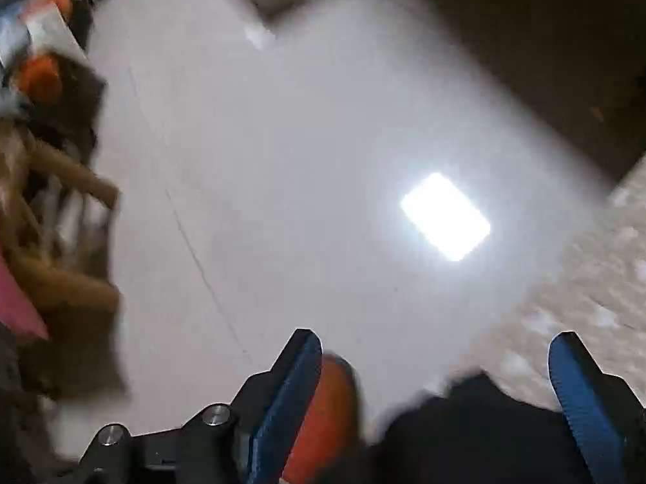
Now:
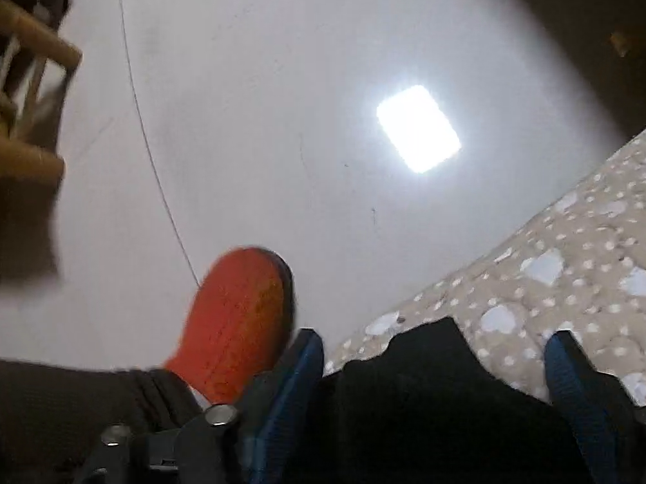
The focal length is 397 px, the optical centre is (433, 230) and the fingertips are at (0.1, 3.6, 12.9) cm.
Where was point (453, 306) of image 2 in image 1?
[479, 359]
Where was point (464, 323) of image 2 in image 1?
[488, 369]
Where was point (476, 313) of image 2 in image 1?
[496, 360]
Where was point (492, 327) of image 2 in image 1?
[508, 369]
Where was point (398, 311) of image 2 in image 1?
[442, 373]
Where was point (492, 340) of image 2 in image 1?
[509, 376]
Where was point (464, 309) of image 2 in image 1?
[487, 360]
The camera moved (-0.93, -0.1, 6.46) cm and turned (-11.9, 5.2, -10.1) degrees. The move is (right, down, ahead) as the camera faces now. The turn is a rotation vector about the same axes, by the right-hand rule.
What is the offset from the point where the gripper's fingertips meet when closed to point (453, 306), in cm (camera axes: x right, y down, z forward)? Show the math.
In image 1: (479, 359)
Lens distortion: too large to triangulate
Depth by eye ~ 15.1 cm
Right of the camera = (x - centre x) * depth / focal length = (453 - 433) * 15.1 / 397 = 0.8 cm
Down from the camera = (y - centre y) * depth / focal length = (306 - 230) * 15.1 / 397 = 2.9 cm
From the fingertips = (right, down, depth) - fingertips = (0.8, 2.9, 15.1) - (0.1, 3.6, 12.9) = (0.7, -0.7, 2.2) cm
Between the fingers? no
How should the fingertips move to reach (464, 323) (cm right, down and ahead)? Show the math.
In image 1: (488, 369)
Lens distortion: too large to triangulate
Depth by eye ~ 14.2 cm
Right of the camera = (x - centre x) * depth / focal length = (464 - 433) * 14.2 / 397 = 1.1 cm
Down from the camera = (y - centre y) * depth / focal length = (323 - 230) * 14.2 / 397 = 3.3 cm
From the fingertips = (right, down, depth) - fingertips = (1.1, 3.3, 14.2) - (0.1, 3.6, 12.9) = (1.0, -0.3, 1.3) cm
Between the fingers? maybe
